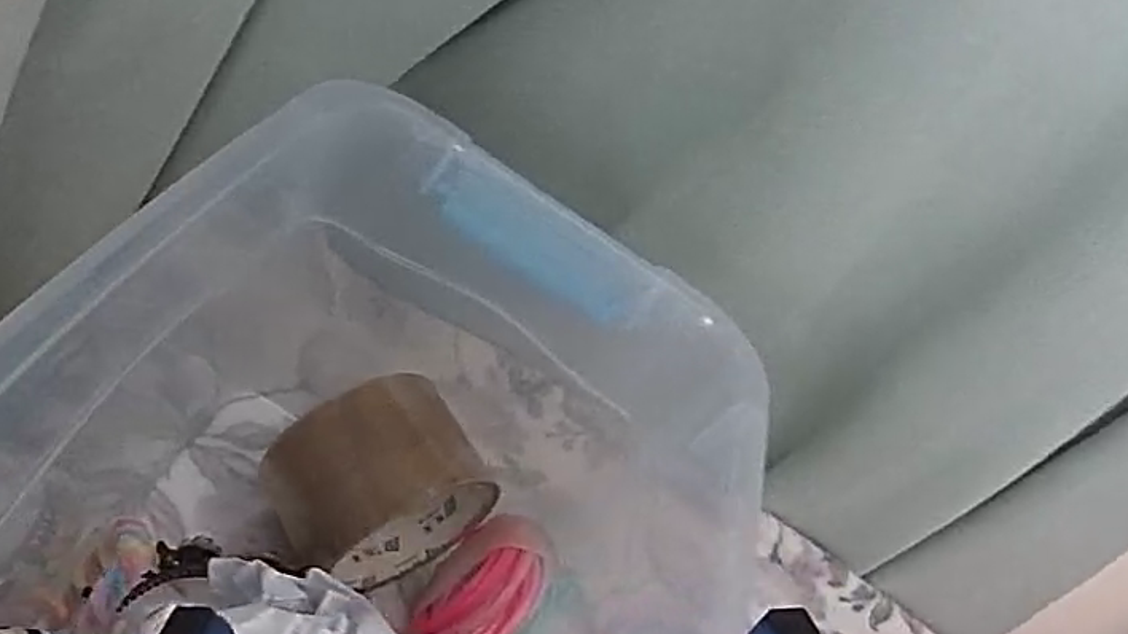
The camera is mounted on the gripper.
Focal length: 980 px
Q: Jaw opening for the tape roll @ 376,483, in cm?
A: 7.3 centimetres wide.
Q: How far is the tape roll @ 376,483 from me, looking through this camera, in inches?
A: I'd say 13.0 inches.
